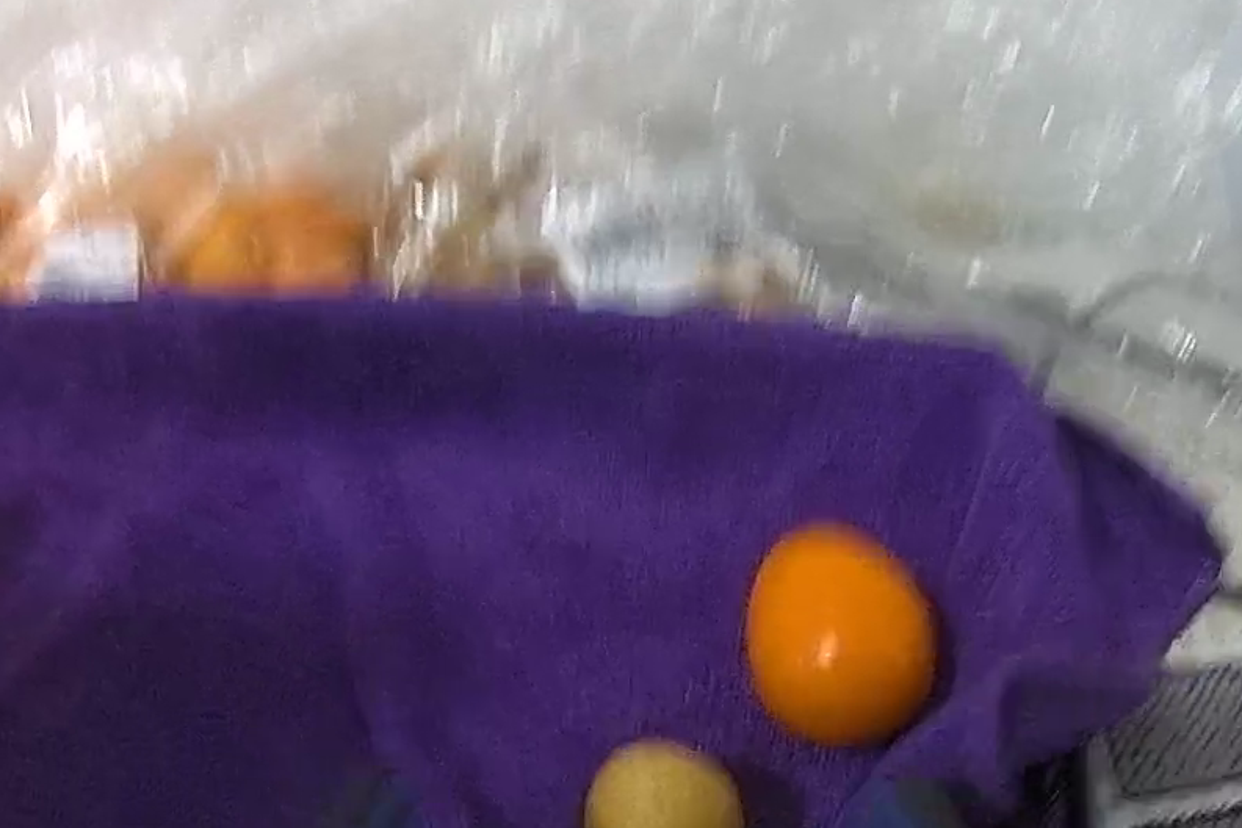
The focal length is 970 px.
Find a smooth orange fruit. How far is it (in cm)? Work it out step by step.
Location: (837, 631)
Opposite edges: (843, 528), (843, 747)
Apparent span = 747 − 528 = 219 px
Real span ≈ 3.8 cm
Distance = focal length × real span ÷ apparent span = 970 × 3.8 ÷ 219 = 16.8 cm
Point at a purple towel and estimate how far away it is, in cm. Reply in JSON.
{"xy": [246, 573], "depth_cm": 19.7}
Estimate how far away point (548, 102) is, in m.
0.261
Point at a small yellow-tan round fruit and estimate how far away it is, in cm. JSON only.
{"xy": [664, 824], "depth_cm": 13.6}
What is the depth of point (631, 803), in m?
0.139
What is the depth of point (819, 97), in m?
0.253
